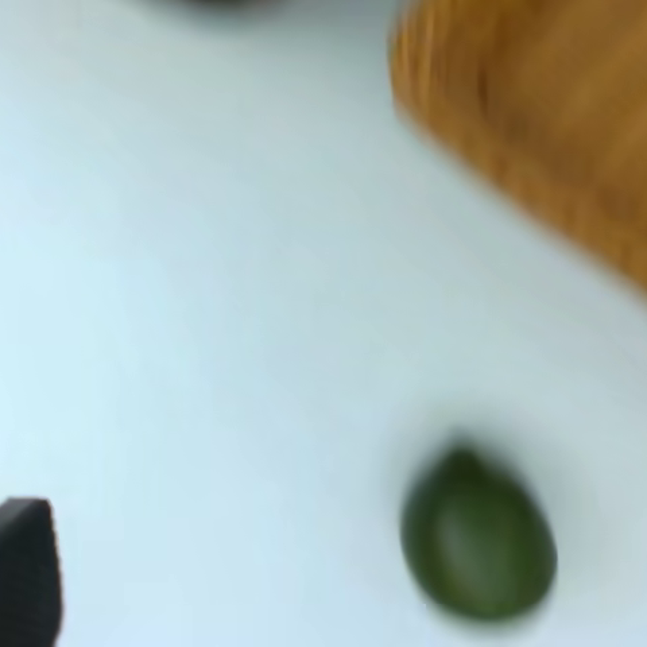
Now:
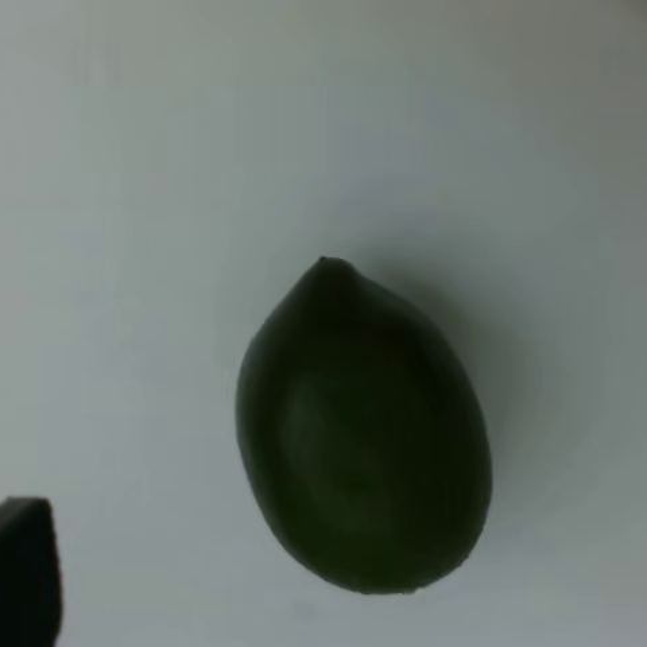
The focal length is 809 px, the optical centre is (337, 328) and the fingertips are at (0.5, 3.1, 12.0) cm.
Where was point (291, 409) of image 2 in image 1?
[443, 520]
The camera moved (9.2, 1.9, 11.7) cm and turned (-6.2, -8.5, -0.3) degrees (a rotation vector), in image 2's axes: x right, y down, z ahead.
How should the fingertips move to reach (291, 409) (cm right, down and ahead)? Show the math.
Match in image 1: (443, 520)
Lens distortion: small
With the camera's turn undone = (443, 520) rotated by (6.2, 8.5, 0.3) degrees = (564, 435)
Disparity in x = 564 - 291 = 273 px
Pixels from centre = 564 - 337 = 227 px
Depth = (focal length * move right - pixels from centre * move ahead) / disparity = (809 * 9.2 - 227 * 11.7) / 273 = (7442.8 - 2655.9) / 273 = 4786.9 / 273 = 17.5 cm
Right of the camera = (x - centre x) * depth / focal length = (291 - 337) * 17.5 / 809 = -1.0 cm
Down from the camera = (y - centre y) * depth / focal length = (409 - 328) * 17.5 / 809 = 1.8 cm
From the fingertips = (right, down, depth) - fingertips = (-1.0, 1.8, 17.5) - (0.5, 3.1, 12.0) = (-1.5, -1.3, 5.5) cm
Would closing now pinch that exact spot? no
